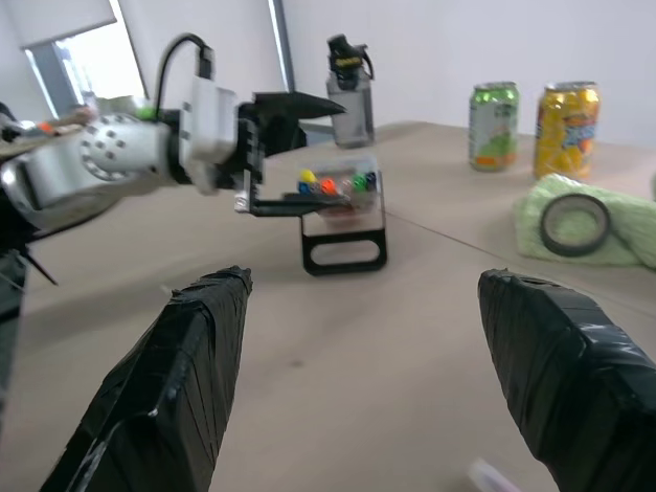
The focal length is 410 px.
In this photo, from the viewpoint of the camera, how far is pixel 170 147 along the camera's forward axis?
12.17 inches

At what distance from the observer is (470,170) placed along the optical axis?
0.563m

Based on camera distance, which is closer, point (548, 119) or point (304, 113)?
point (304, 113)

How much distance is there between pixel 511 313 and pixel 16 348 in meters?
0.395

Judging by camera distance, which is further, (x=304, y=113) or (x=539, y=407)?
(x=304, y=113)

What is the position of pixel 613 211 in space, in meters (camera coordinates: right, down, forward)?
(0.221, -0.026, 0.318)

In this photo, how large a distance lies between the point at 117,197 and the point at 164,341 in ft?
0.995

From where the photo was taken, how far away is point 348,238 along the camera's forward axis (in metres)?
0.357

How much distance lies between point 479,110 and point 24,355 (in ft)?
1.785

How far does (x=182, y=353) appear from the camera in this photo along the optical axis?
6.3 centimetres

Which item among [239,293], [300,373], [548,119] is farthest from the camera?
[548,119]

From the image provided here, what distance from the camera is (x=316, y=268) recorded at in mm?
358

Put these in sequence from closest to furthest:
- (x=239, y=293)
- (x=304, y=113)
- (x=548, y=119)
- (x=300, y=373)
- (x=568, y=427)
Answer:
1. (x=568, y=427)
2. (x=239, y=293)
3. (x=300, y=373)
4. (x=304, y=113)
5. (x=548, y=119)

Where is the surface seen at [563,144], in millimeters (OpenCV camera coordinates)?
(258, -111, 450)

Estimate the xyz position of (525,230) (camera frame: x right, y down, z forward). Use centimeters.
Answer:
(16.8, -1.3, 34.9)

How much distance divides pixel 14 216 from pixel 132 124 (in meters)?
0.118

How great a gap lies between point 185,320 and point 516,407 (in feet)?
0.216

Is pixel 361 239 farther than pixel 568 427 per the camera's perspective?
Yes

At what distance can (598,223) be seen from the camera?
1.047ft

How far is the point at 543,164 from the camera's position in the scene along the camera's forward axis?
0.475 m

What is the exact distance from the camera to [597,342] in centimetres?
6.2

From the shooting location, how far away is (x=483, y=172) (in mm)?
545
